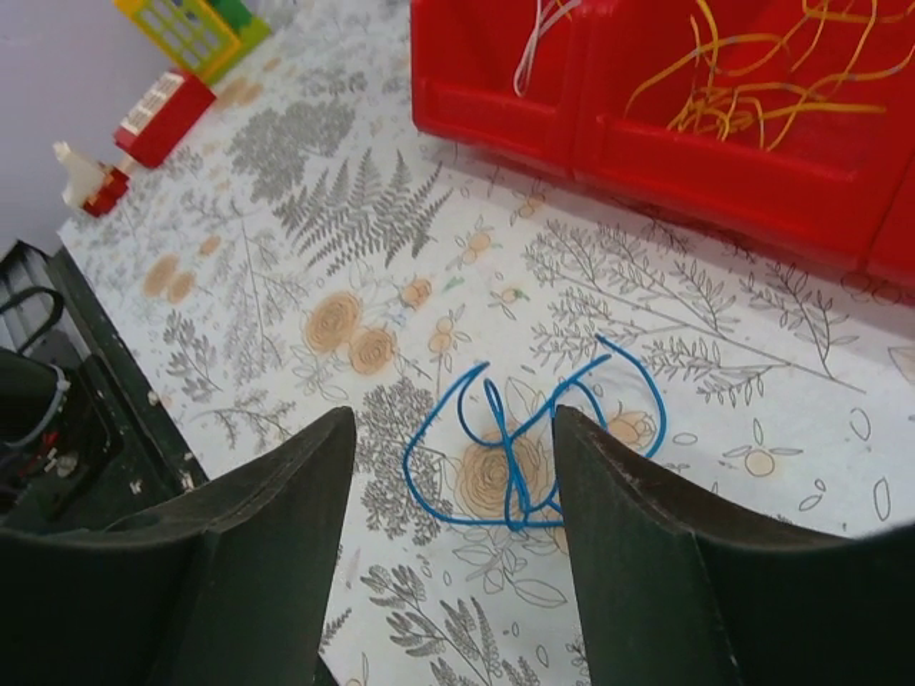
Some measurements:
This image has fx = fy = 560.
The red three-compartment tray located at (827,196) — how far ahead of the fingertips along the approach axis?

7.2 cm

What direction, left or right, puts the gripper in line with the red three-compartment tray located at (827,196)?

Right

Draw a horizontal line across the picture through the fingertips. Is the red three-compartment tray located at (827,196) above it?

Yes

